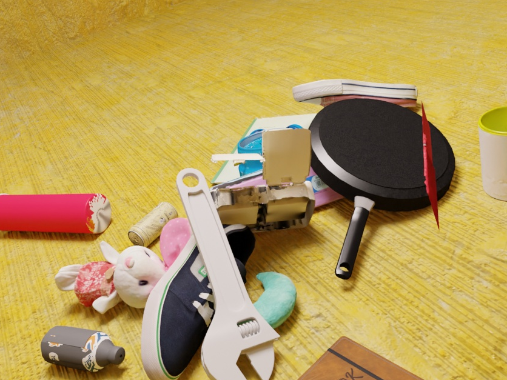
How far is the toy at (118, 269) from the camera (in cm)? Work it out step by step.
Opposite edges: (54, 278), (190, 235)
True span ≈ 19.0 cm
Span in pixels = sqrt((190 - 54)^2 + (278 - 235)^2) = 143 px
Focal length ≈ 560 px
Depth = focal length * true span / span in pixels = 560 * 19.0 / 143 = 74.4 cm
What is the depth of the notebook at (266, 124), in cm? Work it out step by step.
Opposite edges: (211, 183), (311, 113)
True span ≈ 22.9 cm
Span in pixels = sqrt((311 - 211)^2 + (183 - 113)^2) = 122 px
Depth = focal length * true span / span in pixels = 560 * 22.9 / 122 = 105.1 cm
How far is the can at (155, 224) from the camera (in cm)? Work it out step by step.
Opposite edges: (132, 243), (174, 207)
True span ≈ 8.8 cm
Span in pixels = sqrt((174 - 132)^2 + (243 - 207)^2) = 55 px
Depth = focal length * true span / span in pixels = 560 * 8.8 / 55 = 89.6 cm
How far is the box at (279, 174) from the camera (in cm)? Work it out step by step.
Opposite edges: (211, 192), (313, 192)
True span ≈ 13.7 cm
Span in pixels = 313 - 211 = 102 px
Depth = focal length * true span / span in pixels = 560 * 13.7 / 102 = 75.2 cm
